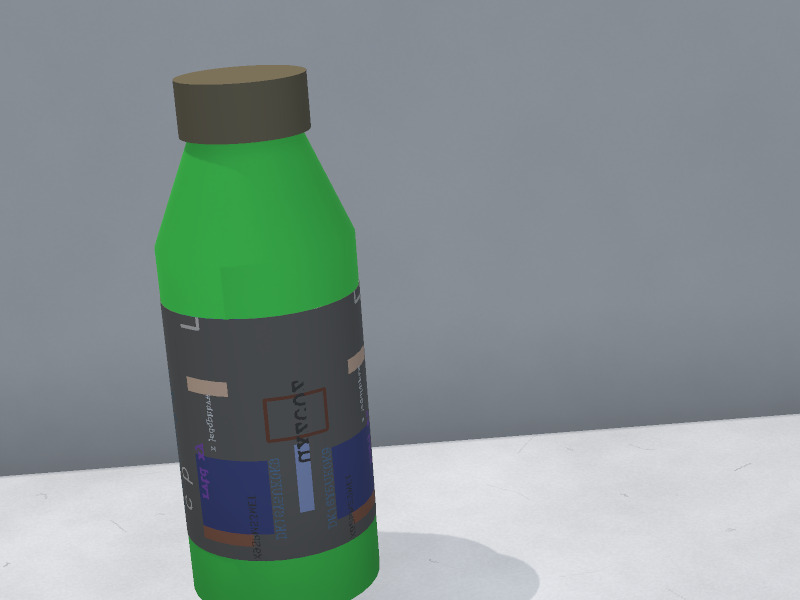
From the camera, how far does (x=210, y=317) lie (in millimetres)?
305

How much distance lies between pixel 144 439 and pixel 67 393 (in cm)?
2.7

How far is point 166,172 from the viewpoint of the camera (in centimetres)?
40.3

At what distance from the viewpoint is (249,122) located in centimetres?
29.9

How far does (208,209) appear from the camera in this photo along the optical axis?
0.303m

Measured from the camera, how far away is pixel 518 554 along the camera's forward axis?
1.141 ft

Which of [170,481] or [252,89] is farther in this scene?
[170,481]

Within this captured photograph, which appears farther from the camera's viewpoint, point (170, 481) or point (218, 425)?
point (170, 481)

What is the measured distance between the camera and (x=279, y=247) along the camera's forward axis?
0.301m

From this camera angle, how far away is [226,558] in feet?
1.062

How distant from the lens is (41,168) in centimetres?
40.1

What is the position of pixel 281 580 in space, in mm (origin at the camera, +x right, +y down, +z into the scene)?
(-27, 65, 322)

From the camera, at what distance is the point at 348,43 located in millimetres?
395

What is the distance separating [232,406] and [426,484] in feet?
0.318

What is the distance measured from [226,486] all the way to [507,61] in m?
0.155

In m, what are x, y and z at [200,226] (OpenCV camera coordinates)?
(-0.044, -0.016, 0.303)

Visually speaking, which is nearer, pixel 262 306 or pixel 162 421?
pixel 262 306

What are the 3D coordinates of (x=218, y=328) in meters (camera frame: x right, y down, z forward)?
(-0.040, 0.006, 0.305)

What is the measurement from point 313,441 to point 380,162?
117 mm

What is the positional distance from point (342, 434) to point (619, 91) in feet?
0.479

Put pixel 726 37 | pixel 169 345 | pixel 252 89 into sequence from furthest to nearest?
pixel 726 37 > pixel 169 345 > pixel 252 89

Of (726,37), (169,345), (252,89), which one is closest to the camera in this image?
(252,89)

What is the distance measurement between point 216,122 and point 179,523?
0.127m
